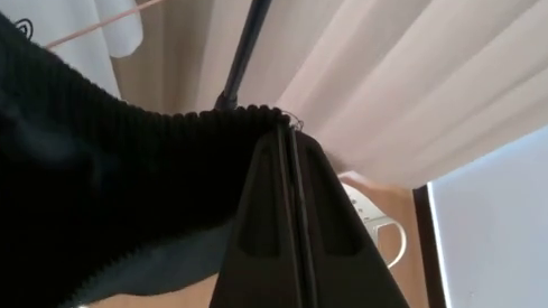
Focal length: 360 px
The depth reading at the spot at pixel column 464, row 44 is 80.1 centimetres.
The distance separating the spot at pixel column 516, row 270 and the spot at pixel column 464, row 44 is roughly 72.9 centimetres.
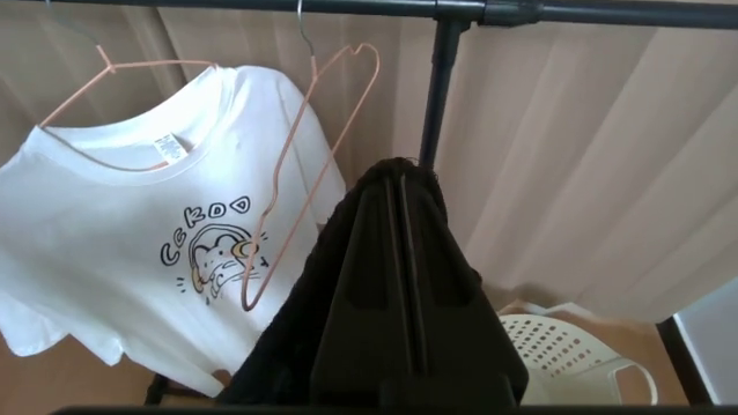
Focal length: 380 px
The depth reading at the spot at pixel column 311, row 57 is 63.2 centimetres.
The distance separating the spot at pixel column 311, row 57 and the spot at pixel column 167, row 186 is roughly 30.9 centimetres.
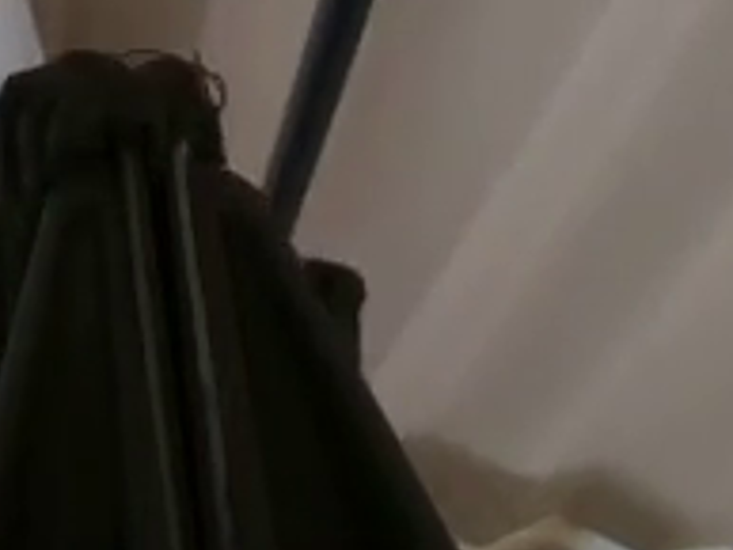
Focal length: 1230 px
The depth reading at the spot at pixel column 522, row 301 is 107.8 centimetres.
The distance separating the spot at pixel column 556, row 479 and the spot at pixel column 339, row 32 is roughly 93.3 centimetres.
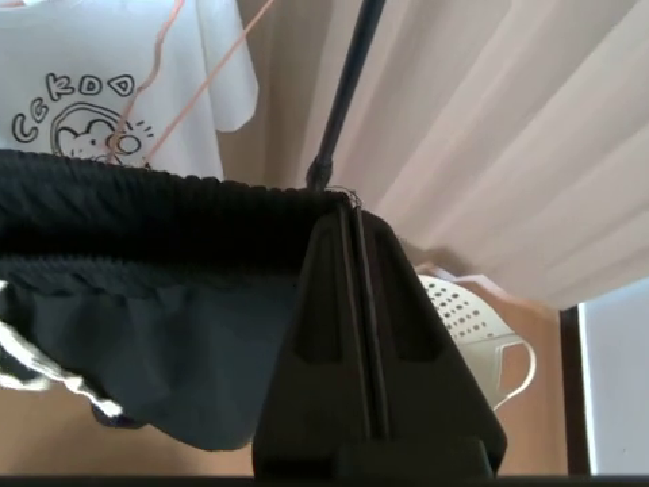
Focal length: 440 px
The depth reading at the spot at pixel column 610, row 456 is 118.8 centimetres.
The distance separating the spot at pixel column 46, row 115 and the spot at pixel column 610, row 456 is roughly 148.6 centimetres.
